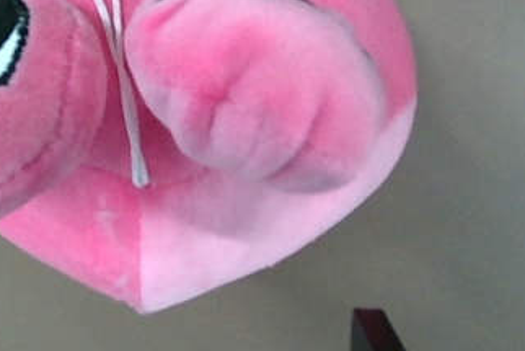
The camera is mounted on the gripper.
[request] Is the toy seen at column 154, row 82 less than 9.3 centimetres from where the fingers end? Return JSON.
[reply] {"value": true}
